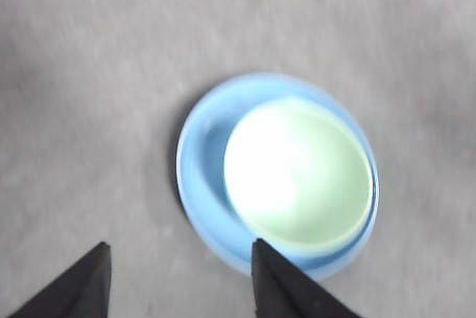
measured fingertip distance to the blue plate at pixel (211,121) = 35 cm
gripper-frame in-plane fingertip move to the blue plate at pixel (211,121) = 3 cm right / 8 cm down
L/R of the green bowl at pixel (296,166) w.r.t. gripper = right
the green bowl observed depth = 48 cm
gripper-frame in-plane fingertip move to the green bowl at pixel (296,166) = 11 cm right / 12 cm down
